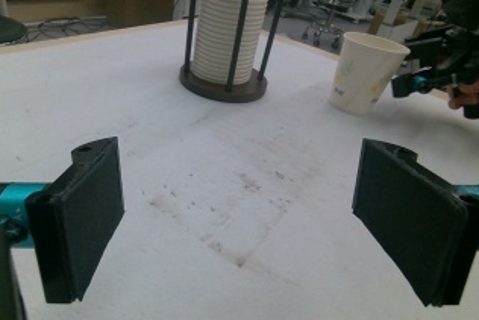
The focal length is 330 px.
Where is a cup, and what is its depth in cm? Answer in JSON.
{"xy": [373, 55], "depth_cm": 35.2}
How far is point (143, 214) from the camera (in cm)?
21.4
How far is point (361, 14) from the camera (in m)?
3.879
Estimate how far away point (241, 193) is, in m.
0.246
